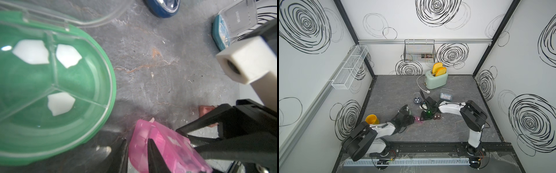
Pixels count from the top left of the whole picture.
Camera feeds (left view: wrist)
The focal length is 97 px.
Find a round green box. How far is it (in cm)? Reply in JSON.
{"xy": [111, 89], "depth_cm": 7.4}
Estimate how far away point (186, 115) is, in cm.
17.5
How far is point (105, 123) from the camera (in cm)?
8.7
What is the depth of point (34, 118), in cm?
5.4
